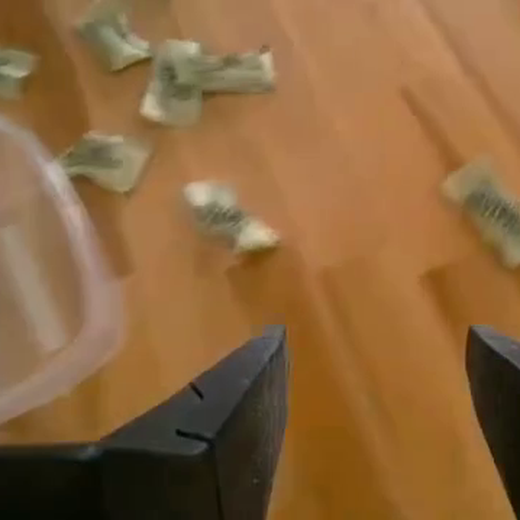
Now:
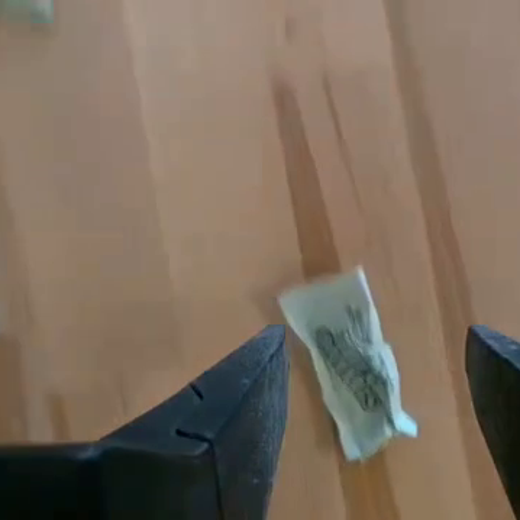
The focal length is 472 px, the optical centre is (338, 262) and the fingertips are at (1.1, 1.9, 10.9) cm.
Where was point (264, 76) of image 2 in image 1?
[393, 86]
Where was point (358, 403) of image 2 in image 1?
[506, 232]
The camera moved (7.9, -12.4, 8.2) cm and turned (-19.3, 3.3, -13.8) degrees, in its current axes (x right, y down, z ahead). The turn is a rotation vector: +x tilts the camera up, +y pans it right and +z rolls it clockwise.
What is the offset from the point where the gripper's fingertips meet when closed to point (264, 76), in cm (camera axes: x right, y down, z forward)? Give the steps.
Same point in image 1: (393, 86)
Lens distortion: small
With the camera's turn undone = (393, 86) rotated by (19.3, -3.3, 13.8) degrees = (444, -105)
Parallax in y = -105 − 76 = -181 px
Pixels from centre = -105 − 262 = -367 px
Depth = (focal length × move down − pixels from centre × move ahead) ÷ parallax = (472 × (-12.4) − (-367) × 8.2) ÷ (-181) = (-5852.8 − (-3009.4)) ÷ (-181) = -2843.4 ÷ (-181) = 15.7 cm
Right of the camera = (x − centre x) × depth ÷ focal length = (264 − 338) × 15.7 ÷ 472 = -2.5 cm
Down from the camera = (y − centre y) × depth ÷ focal length = (76 − 262) × 15.7 ÷ 472 = -6.2 cm
From the fingertips = (right, down, depth) − fingertips = (-2.5, -6.2, 15.7) − (1.1, 1.9, 10.9) = (-3.6, -8.1, 4.8) cm
Would the fingertips close on that exact spot? no
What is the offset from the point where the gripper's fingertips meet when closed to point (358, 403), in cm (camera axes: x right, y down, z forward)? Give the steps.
Same point in image 1: (506, 232)
Lens distortion: small
With the camera's turn undone = (506, 232) rotated by (19.3, -3.3, 13.8) degrees = (508, 108)
Parallax in y = 108 − 403 = -295 px
Pixels from centre = 108 − 262 = -154 px
Depth = (focal length × move down − pixels from centre × move ahead) ÷ parallax = (472 × (-12.4) − (-154) × 8.2) ÷ (-295) = (-5852.8 − (-1262.8)) ÷ (-295) = -4590 ÷ (-295) = 15.6 cm
Right of the camera = (x − centre x) × depth ÷ focal length = (358 − 338) × 15.6 ÷ 472 = 0.7 cm
Down from the camera = (y − centre y) × depth ÷ focal length = (403 − 262) × 15.6 ÷ 472 = 4.7 cm
From the fingertips = (right, down, depth) − fingertips = (0.7, 4.7, 15.6) − (1.1, 1.9, 10.9) = (-0.4, 2.8, 4.7) cm
Would the fingertips close on that exact spot? no
